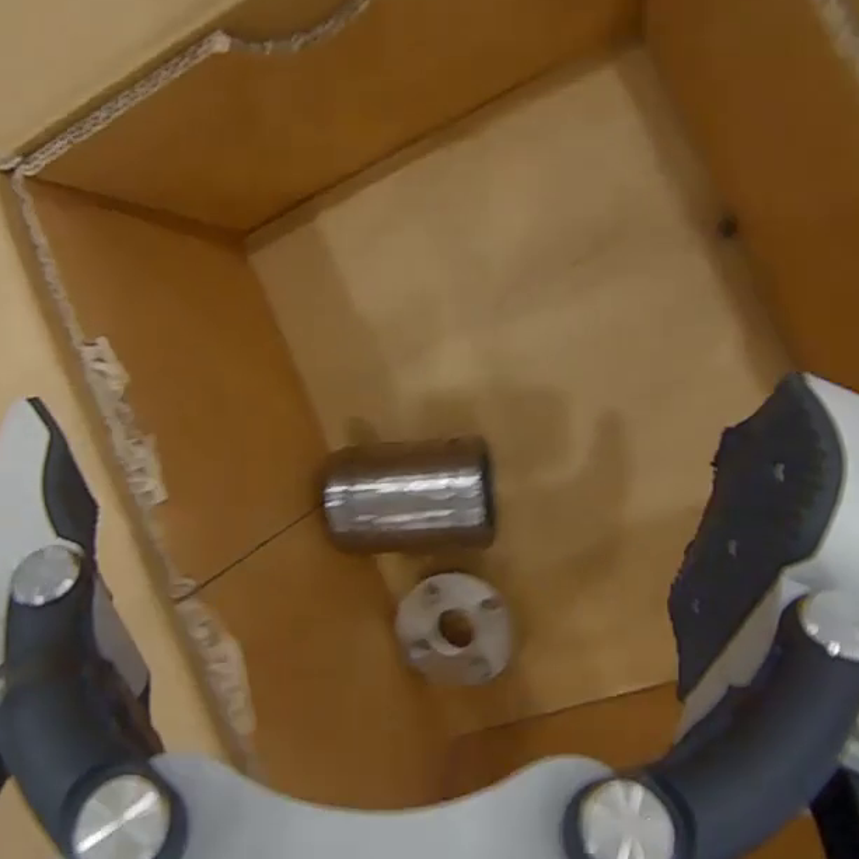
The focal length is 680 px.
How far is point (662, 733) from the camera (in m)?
0.28
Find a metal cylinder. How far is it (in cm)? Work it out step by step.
Pixel: (422, 493)
Edge pixels: (322, 502), (491, 491)
Apparent span = sqrt((491 - 322)^2 + (502 - 491)^2) = 169 px
True span: about 7.7 cm
Depth = focal length * true span / apparent span = 680 * 7.7 / 169 = 31.0 cm
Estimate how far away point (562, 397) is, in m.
0.32
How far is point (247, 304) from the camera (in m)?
0.33
